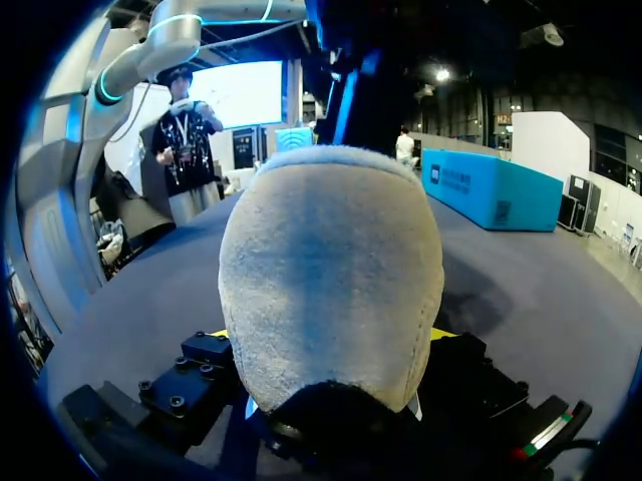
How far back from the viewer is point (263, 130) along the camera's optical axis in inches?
154.93

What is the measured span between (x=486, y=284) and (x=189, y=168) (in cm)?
152.1

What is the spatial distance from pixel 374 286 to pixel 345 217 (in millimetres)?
17

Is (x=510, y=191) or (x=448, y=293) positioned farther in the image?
(x=510, y=191)

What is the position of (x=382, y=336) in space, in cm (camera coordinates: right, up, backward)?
(1.2, -2.3, -4.9)

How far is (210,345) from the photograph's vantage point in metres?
0.070

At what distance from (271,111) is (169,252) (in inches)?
68.54

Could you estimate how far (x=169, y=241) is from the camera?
309 millimetres

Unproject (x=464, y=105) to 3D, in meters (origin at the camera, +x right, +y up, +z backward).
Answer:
(4.197, 4.547, -4.711)

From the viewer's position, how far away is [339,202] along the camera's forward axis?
4.8cm

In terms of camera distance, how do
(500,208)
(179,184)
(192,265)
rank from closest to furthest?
(192,265), (500,208), (179,184)

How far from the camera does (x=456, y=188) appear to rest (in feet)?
1.400

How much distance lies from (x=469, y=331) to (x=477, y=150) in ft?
23.579

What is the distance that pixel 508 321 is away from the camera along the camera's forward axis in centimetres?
13.4

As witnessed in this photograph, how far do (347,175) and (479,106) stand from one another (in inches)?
303.61

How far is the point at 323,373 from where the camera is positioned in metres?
0.046

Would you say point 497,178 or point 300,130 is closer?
point 497,178

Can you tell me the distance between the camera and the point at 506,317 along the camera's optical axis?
0.139 m

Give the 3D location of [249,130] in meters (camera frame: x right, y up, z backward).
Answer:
(-1.904, 2.577, -3.917)

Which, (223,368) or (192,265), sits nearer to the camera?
(223,368)

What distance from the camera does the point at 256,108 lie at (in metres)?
1.452

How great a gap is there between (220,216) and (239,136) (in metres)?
4.661

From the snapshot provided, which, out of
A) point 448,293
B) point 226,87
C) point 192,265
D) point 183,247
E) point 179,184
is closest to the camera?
point 448,293
